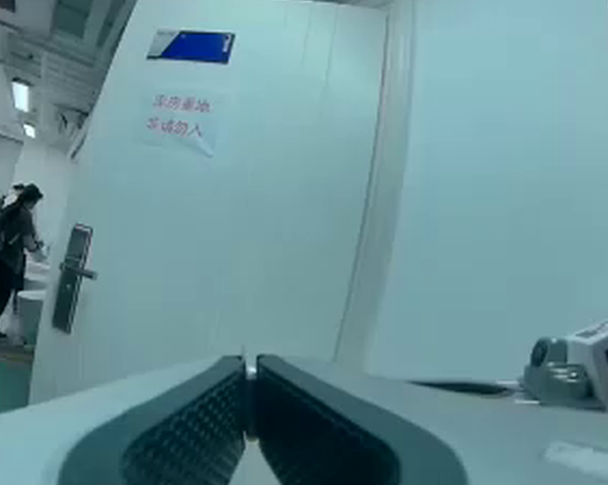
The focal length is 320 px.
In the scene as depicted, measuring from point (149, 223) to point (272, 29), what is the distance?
0.710 m

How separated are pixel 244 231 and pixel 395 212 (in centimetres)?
39.1

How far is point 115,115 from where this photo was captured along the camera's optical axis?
0.854 meters

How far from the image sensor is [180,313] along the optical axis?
84.0 centimetres

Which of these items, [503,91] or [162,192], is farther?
[162,192]

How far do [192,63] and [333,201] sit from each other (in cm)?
60.2

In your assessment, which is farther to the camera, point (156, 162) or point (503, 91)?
point (156, 162)

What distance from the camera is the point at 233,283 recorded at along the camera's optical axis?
0.849 meters

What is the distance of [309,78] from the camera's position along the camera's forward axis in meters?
0.881

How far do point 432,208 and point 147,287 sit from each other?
770 mm

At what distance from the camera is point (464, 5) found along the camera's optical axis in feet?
2.477

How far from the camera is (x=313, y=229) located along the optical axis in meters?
0.863

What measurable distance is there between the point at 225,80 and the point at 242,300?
64.0cm

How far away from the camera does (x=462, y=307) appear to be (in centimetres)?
69.4

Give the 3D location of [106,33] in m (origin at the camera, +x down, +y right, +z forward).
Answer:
(-1.360, -1.235, 1.586)

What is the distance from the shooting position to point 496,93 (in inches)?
27.30

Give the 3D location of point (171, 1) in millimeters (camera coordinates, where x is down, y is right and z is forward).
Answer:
(-836, -427, 874)

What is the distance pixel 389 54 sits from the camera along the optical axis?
35.15 inches

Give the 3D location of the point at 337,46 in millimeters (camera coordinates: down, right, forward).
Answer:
(-587, 121, 892)

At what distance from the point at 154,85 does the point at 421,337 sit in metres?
1.015
